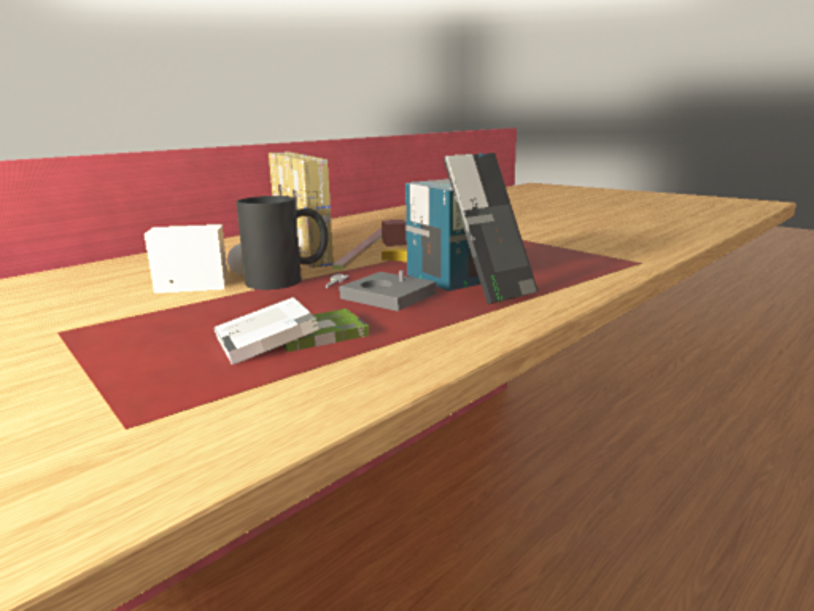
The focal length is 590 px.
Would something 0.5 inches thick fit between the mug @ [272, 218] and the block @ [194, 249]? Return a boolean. true
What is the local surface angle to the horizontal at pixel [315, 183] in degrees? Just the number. 90
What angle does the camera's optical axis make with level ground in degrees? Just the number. 18
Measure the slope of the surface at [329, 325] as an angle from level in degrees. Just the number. 2
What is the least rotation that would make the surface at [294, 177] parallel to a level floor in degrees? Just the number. 90
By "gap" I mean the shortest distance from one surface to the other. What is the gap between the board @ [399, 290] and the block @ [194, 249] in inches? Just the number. 6.1
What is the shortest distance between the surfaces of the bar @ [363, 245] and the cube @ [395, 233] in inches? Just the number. 0.4
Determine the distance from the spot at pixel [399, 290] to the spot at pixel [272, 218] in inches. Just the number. 6.8
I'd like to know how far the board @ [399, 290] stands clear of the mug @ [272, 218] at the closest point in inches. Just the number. 2.9
